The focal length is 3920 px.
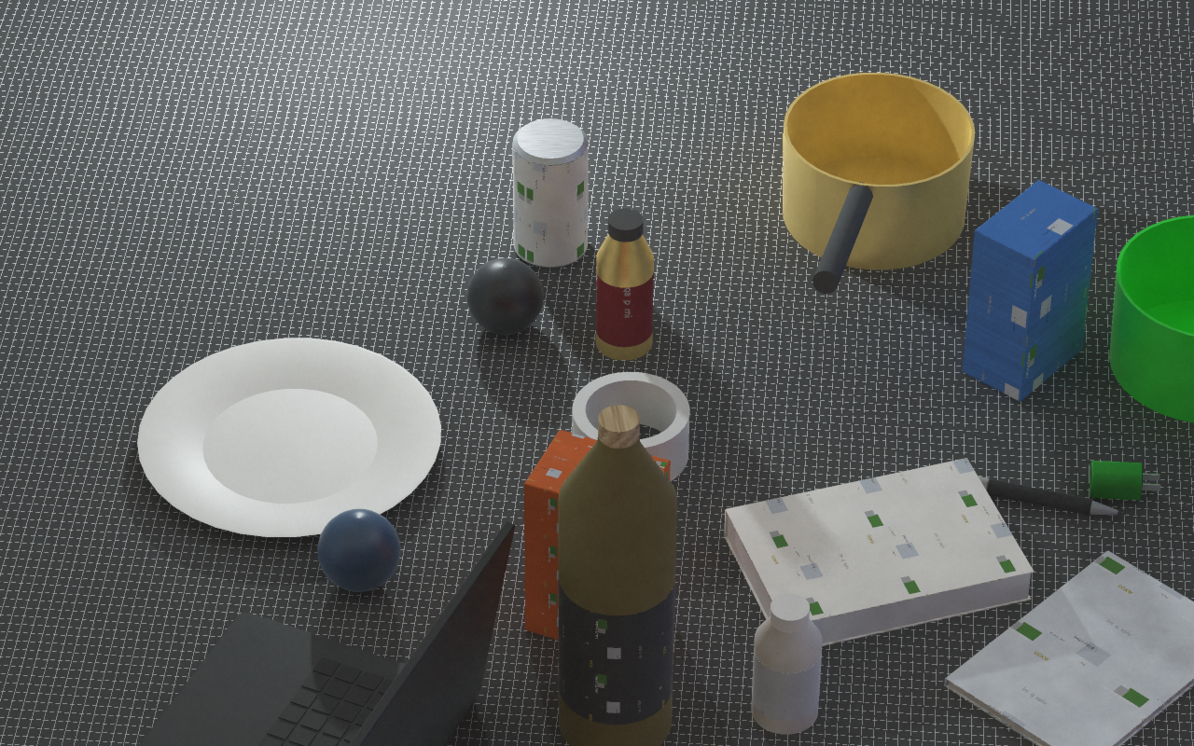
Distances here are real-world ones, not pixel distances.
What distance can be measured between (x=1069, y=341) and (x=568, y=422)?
438mm

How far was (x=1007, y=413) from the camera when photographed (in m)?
3.33

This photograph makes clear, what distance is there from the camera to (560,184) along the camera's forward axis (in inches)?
134.44

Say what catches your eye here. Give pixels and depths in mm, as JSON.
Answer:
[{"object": "marker", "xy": [1047, 498], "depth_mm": 3233}, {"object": "ball", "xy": [505, 296], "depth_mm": 3362}]

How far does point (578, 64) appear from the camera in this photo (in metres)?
3.71

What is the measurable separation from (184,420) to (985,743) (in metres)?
0.74

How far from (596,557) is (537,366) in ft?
1.69

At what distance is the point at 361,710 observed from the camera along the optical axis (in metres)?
3.04

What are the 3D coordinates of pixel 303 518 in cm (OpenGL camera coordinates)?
(-24.0, -11.9, -320.8)

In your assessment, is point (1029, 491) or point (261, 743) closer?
point (261, 743)

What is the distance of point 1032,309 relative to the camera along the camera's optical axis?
3.28 m

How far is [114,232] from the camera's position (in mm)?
3514

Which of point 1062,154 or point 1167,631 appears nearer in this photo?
point 1167,631

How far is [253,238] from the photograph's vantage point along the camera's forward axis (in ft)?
11.51

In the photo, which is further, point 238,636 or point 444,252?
point 444,252

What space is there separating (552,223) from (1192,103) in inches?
25.67

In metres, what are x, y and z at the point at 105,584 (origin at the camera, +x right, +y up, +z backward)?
(-0.396, -0.171, -3.164)

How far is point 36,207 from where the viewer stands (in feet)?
11.62
